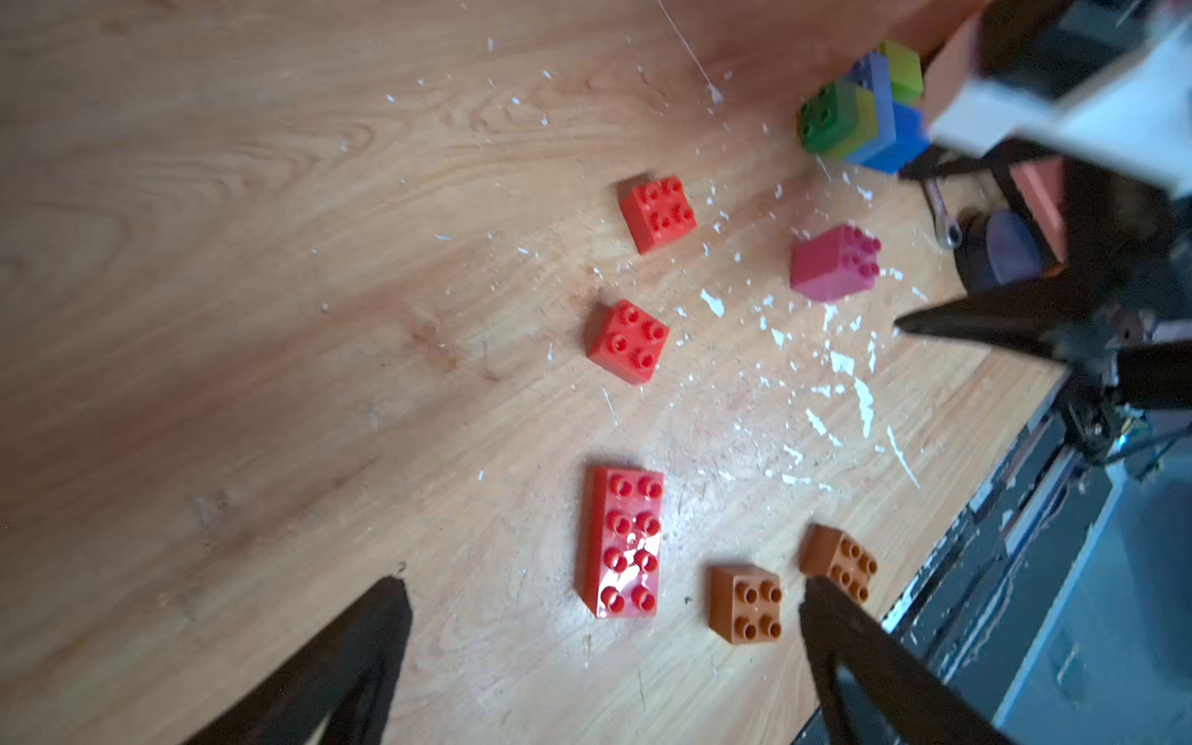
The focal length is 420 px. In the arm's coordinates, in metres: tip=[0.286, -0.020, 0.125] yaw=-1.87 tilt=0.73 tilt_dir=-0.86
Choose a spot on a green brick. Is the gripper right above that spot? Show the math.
Green brick: pixel (838, 117)
Where the gripper would land: (500, 508)
Error right in the picture ~ 0.210 m
Error up in the picture ~ 0.224 m
Picture right, in the arm's axes = (cos(yaw), sin(yaw)) = (cos(-1.87), sin(-1.87)) = (-0.295, -0.956)
Picture up, in the arm's axes = (-sin(yaw), cos(yaw)) = (0.956, -0.295)
Move = error right * picture right + error up * picture up = 0.210 * (-0.295, -0.956) + 0.224 * (0.956, -0.295) = (0.152, -0.267) m
Target = tip + move = (0.286, -0.020) + (0.152, -0.267) = (0.438, -0.287) m
Length of the move = sqrt(0.152**2 + (-0.267)**2) = 0.307 m
Lined up (within 0.02 m)? 0.307 >= 0.02, so no
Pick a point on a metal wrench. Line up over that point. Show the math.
Metal wrench: pixel (950, 234)
Where the gripper would land: (500, 508)
Error right in the picture ~ 0.389 m
Error up in the picture ~ 0.190 m
Picture right, in the arm's axes = (cos(yaw), sin(yaw)) = (cos(-1.87), sin(-1.87)) = (-0.295, -0.956)
Picture up, in the arm's axes = (-sin(yaw), cos(yaw)) = (0.956, -0.295)
Move = error right * picture right + error up * picture up = 0.389 * (-0.295, -0.956) + 0.190 * (0.956, -0.295) = (0.067, -0.428) m
Target = tip + move = (0.286, -0.020) + (0.067, -0.428) = (0.353, -0.448) m
Length of the move = sqrt(0.067**2 + (-0.428)**2) = 0.433 m
Lined up already (within 0.02 m)? 0.433 >= 0.02, so no
